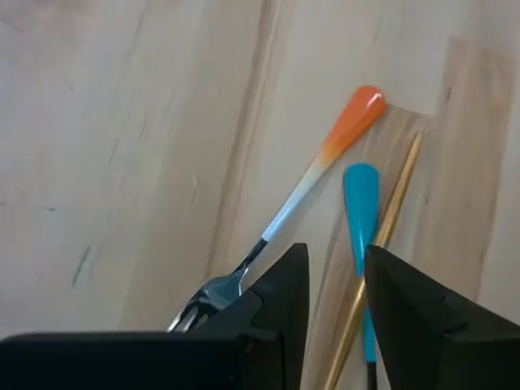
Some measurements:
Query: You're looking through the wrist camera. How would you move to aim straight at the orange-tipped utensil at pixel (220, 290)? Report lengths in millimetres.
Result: Slide 50 mm to the left and 41 mm down.
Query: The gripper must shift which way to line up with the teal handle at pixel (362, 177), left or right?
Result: Right, as far as I can tell.
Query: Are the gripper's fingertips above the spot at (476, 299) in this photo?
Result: Yes.
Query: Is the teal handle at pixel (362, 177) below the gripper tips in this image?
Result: No.
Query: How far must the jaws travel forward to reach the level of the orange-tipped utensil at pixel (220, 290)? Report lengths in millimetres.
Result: Looks like 42 mm.
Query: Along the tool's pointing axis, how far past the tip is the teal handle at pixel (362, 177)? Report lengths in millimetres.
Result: Approximately 74 mm.
